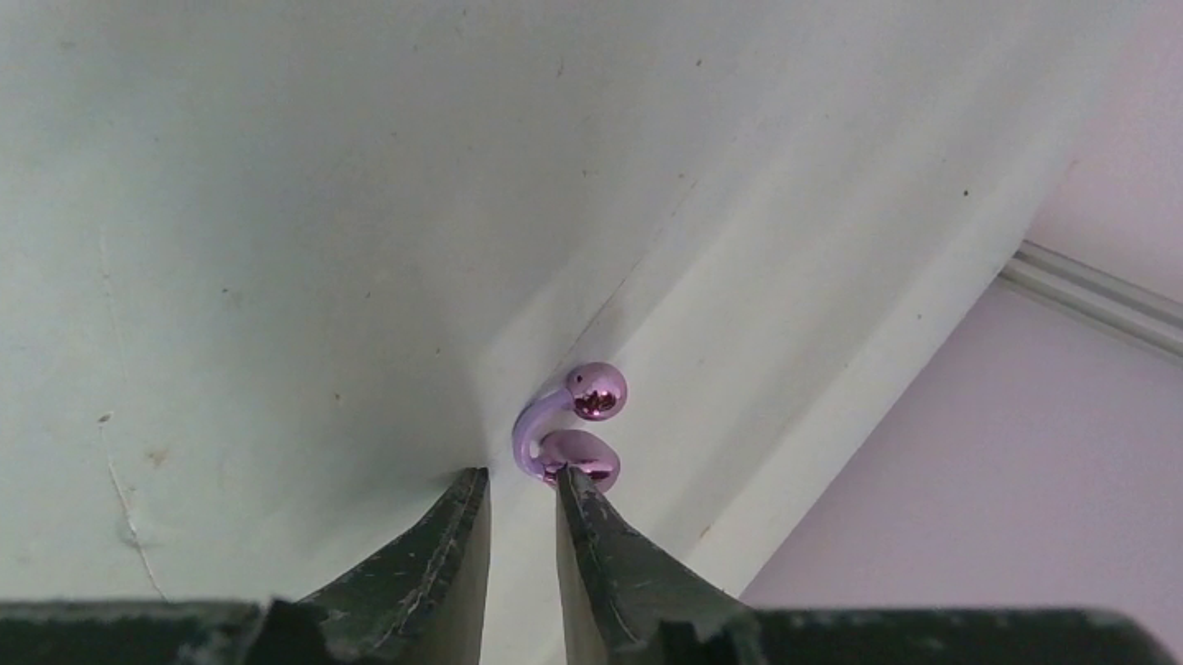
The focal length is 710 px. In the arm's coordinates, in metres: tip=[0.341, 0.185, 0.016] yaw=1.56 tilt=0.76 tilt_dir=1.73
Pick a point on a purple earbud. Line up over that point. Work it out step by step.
Purple earbud: at (589, 395)
Going straight down, the gripper lands at: (506, 469)
Gap right in the picture ≈ 0.023 m
Gap up in the picture ≈ 0.009 m
Picture right, in the arm's axes = (cos(yaw), sin(yaw)) = (cos(1.56), sin(1.56)) = (0.011, 1.000)
Picture up, in the arm's axes = (-sin(yaw), cos(yaw)) = (-1.000, 0.011)
Move = gap right × picture right + gap up × picture up = 0.023 × (0.011, 1.000) + 0.009 × (-1.000, 0.011) = (-0.009, 0.023) m
Target = tip + move = (0.341, 0.185) + (-0.009, 0.023) = (0.332, 0.208) m
Distance to move = √((-0.009)² + 0.023²) = 0.025 m
Lined up before the move (within 0.02 m)? 0.025 ≥ 0.02, so no
